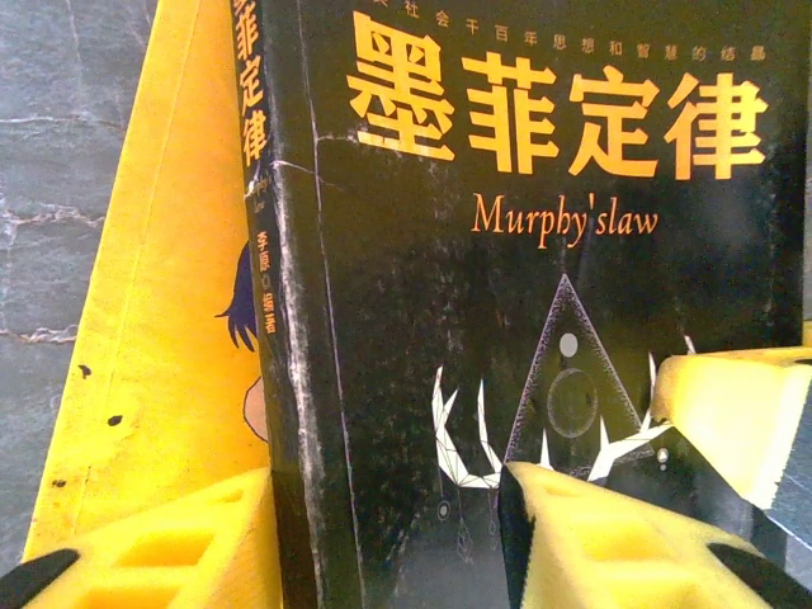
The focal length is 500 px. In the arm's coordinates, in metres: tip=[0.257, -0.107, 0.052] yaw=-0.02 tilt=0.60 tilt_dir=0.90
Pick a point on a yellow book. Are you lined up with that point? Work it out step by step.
Yellow book: pixel (166, 319)
Where the gripper would land if lowered straight down: (400, 485)
Gap right in the picture: about -0.044 m
Gap up in the picture: about 0.033 m
Picture right, in the arm's axes = (cos(yaw), sin(yaw)) = (cos(-0.02), sin(-0.02)) = (1.000, -0.020)
Picture up, in the arm's axes = (-sin(yaw), cos(yaw)) = (0.020, 1.000)
Move = gap right * picture right + gap up * picture up = -0.044 * (1.000, -0.020) + 0.033 * (0.020, 1.000) = (-0.043, 0.034) m
Goal = tip + move = (0.257, -0.107) + (-0.043, 0.034) = (0.214, -0.073) m
Distance to move = sqrt((-0.043)^2 + 0.034^2) = 0.055 m
Lined up (within 0.02 m)? 0.055 >= 0.02, so no
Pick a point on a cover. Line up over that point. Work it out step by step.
Cover: pixel (533, 254)
Where the gripper would land if lowered straight down: (400, 485)
Gap right in the picture: about 0.036 m
Gap up in the picture: about 0.047 m
Picture right, in the arm's axes = (cos(yaw), sin(yaw)) = (cos(-0.02), sin(-0.02)) = (1.000, -0.020)
Picture up, in the arm's axes = (-sin(yaw), cos(yaw)) = (0.020, 1.000)
Move = gap right * picture right + gap up * picture up = 0.036 * (1.000, -0.020) + 0.047 * (0.020, 1.000) = (0.037, 0.046) m
Goal = tip + move = (0.257, -0.107) + (0.037, 0.046) = (0.294, -0.061) m
Distance to move = sqrt(0.037^2 + 0.046^2) = 0.059 m
Lined up already (within 0.02 m)? 0.059 >= 0.02, so no
